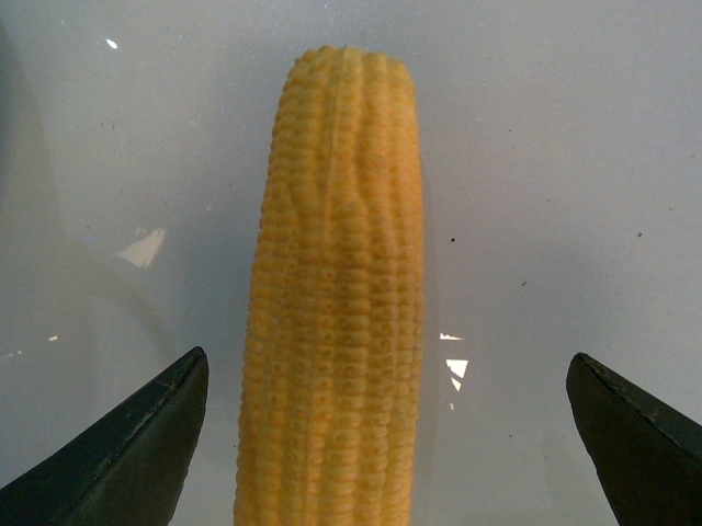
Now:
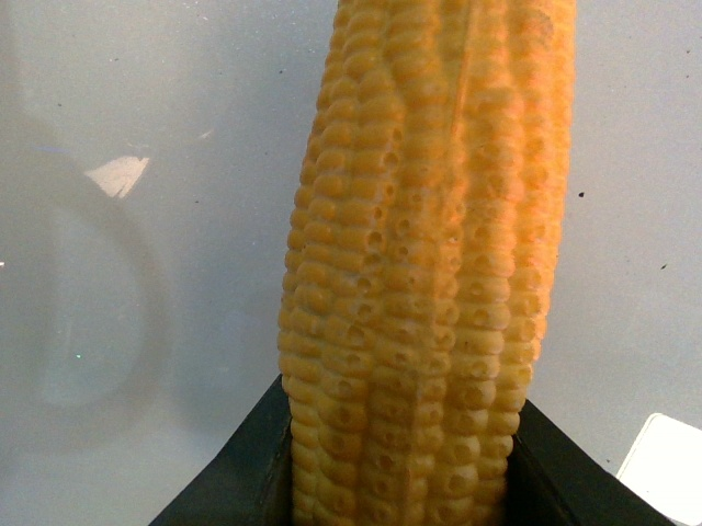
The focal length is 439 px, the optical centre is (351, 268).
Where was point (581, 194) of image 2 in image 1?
[453, 239]
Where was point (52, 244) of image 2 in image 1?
[89, 321]
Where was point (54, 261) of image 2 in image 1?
[91, 332]
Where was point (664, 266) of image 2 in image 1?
[524, 283]
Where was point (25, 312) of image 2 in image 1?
[75, 371]
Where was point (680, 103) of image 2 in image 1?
[516, 163]
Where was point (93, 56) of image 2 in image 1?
[106, 189]
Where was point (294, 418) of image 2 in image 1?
on the gripper
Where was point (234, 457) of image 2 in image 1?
on the gripper
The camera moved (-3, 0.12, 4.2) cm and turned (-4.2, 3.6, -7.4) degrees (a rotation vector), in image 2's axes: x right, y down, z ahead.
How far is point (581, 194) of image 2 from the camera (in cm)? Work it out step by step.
In image 1: (453, 239)
Lens distortion: small
With the camera's turn undone = (453, 239) rotated by (4.2, -3.6, 7.4) degrees = (430, 219)
Disparity in x = 430 - 581 = -151 px
Pixels from centre = 430 - 351 = 79 px
Depth = (focal length * move right - pixels from centre * move ahead) / disparity = (439 * (-3) - 79 * 4.2) / (-151) = (-1317 - 331.8) / (-151) = -1648.8 / (-151) = 10.9 cm
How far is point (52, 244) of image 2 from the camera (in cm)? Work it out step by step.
In image 1: (89, 321)
Lens distortion: small
With the camera's turn undone = (89, 321) rotated by (4.2, -3.6, 7.4) degrees = (48, 253)
Disparity in y = 253 - 244 = 9 px, too small to triangulate
Depth: about 11.5 cm
